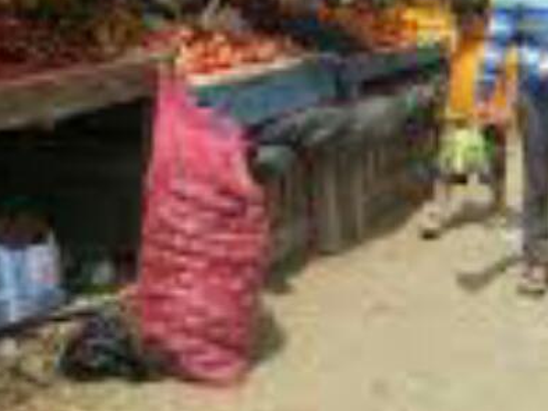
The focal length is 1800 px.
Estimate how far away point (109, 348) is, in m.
7.012
